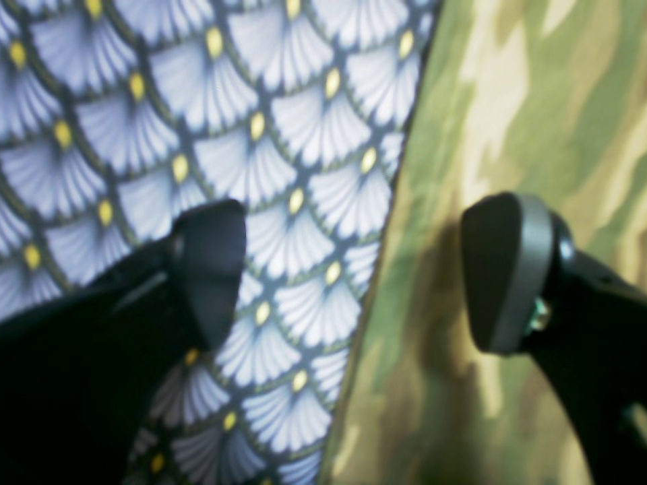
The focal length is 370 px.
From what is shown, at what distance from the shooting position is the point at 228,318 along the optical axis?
0.325 feet

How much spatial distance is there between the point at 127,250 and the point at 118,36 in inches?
2.70

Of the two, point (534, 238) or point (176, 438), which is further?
point (176, 438)

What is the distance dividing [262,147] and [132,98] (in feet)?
0.14

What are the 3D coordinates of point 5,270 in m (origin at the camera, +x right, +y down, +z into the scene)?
(-0.106, 0.009, 0.131)

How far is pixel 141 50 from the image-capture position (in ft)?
0.40

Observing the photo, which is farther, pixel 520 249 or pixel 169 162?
pixel 169 162

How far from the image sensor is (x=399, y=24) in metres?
0.12

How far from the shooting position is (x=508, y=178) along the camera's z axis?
12.3 cm

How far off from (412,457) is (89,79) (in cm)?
16.9

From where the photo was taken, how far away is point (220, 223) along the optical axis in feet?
0.30

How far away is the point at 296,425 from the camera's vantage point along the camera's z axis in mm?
135

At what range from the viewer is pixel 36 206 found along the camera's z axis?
0.13 meters

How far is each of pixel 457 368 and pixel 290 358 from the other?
0.198 ft

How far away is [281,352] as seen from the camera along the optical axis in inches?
5.24

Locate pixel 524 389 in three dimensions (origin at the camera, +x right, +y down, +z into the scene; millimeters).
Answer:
(74, 54, 128)

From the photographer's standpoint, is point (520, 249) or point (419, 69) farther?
point (419, 69)

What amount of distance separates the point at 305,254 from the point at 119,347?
0.07 m

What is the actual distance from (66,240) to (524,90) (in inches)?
6.43

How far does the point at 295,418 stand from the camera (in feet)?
0.44

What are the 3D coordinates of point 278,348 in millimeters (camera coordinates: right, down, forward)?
(-16, 38, 133)
